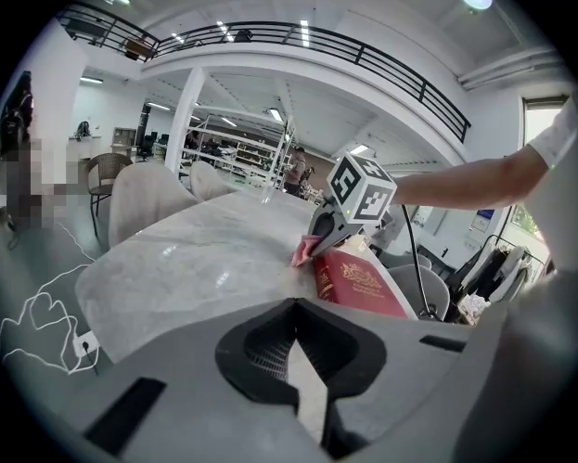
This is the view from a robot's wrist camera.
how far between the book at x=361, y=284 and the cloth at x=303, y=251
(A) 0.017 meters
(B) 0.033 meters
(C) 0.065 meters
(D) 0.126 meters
(D)

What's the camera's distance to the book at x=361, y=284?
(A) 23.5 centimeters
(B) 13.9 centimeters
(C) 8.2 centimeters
(A)

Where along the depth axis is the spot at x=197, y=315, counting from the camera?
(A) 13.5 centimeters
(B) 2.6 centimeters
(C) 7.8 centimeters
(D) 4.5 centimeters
(A)

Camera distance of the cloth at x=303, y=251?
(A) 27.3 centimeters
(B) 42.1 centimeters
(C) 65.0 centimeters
(A)

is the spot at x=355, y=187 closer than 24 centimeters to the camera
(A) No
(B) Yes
(B)

